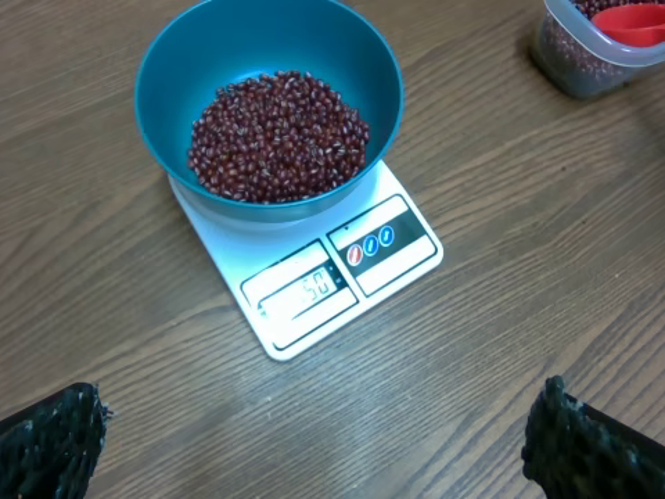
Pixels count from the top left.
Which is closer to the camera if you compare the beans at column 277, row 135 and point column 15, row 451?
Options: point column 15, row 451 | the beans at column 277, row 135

point column 15, row 451

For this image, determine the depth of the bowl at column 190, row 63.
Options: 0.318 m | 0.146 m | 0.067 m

0.318 m

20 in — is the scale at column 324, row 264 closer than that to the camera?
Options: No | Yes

Yes

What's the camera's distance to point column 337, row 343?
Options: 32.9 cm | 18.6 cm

32.9 cm

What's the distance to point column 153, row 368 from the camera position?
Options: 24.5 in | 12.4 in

12.4 in

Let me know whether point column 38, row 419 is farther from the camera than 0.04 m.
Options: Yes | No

Yes

